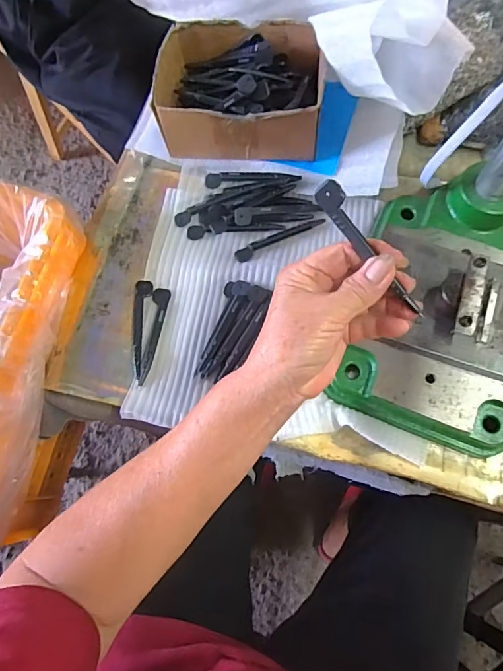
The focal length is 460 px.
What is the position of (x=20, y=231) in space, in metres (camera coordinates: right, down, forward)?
(-0.235, -0.106, 0.463)

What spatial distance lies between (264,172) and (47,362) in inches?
11.25

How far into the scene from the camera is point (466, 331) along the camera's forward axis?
349mm

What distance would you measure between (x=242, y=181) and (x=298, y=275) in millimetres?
226

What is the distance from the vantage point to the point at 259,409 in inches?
10.99

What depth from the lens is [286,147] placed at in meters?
0.459

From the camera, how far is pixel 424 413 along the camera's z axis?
0.370 metres

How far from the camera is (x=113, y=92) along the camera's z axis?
2.146ft

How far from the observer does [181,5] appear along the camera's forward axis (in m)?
0.480

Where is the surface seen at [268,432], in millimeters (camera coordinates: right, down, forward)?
(11, 63, 296)

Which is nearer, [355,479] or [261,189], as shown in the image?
[355,479]

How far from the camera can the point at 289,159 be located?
0.476 meters

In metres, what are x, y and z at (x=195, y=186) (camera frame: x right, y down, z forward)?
(-0.059, -0.156, 0.477)

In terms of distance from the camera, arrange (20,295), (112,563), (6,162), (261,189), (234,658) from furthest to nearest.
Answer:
1. (6,162)
2. (261,189)
3. (20,295)
4. (234,658)
5. (112,563)

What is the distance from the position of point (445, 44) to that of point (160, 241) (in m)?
0.317

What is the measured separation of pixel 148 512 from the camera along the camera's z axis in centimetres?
27.1

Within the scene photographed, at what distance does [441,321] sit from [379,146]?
0.194 meters

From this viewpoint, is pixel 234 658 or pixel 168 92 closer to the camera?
pixel 234 658

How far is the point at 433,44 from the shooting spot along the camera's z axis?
410 mm

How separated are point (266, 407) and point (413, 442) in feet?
0.583

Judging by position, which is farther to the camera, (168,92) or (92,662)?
(168,92)

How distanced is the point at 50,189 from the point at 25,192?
2.415 feet

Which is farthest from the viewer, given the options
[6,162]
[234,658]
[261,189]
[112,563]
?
[6,162]
